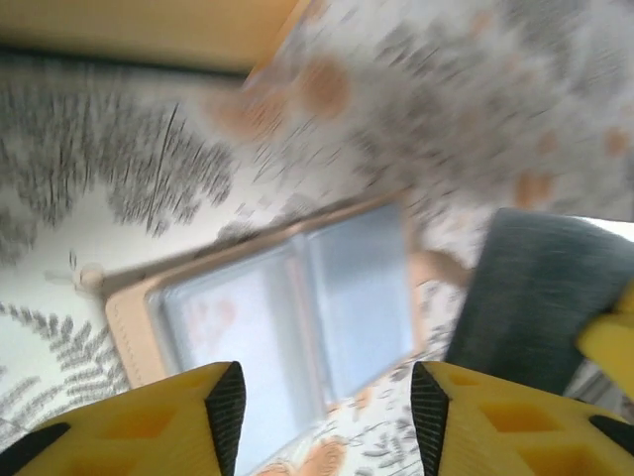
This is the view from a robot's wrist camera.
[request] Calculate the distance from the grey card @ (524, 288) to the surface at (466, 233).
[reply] I'd say 14.7 centimetres.
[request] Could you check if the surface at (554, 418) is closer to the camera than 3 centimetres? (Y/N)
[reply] N
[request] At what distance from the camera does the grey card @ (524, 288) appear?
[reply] Estimated at 13.2 centimetres.
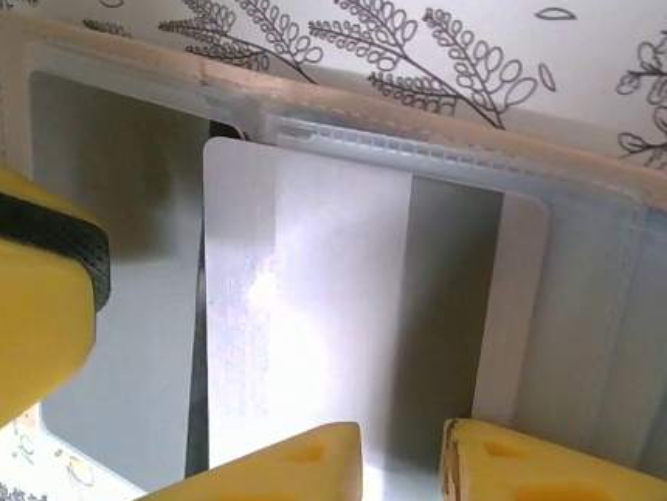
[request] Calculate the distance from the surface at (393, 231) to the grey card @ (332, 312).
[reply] I'd say 1.8 centimetres.
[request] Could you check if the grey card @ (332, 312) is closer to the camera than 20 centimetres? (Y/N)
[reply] Y
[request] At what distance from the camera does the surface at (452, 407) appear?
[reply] Estimated at 9.1 centimetres.
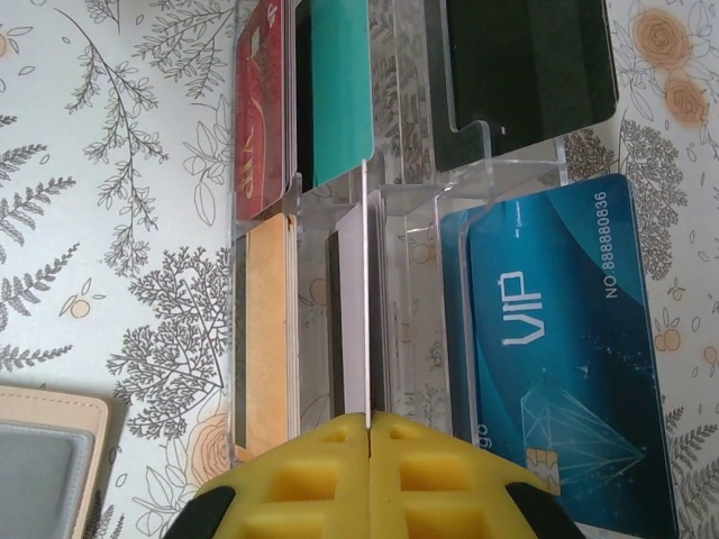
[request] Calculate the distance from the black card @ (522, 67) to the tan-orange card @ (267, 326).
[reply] I'd say 11.6 centimetres.
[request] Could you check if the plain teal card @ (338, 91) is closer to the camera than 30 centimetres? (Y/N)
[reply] Y
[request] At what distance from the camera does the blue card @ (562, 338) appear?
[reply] Estimated at 11.4 centimetres.
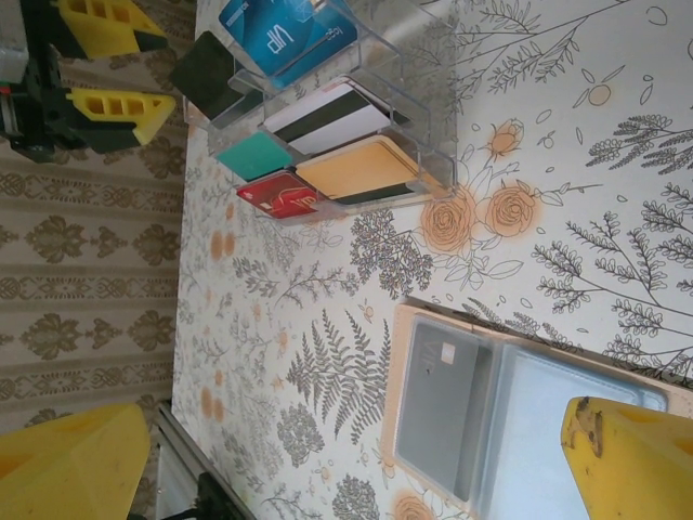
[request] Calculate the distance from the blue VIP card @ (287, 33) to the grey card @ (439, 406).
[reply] I'd say 22.8 centimetres.
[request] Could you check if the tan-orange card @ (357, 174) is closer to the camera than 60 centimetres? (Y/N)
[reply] Y
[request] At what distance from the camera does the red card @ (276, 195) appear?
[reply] Estimated at 33.6 centimetres.
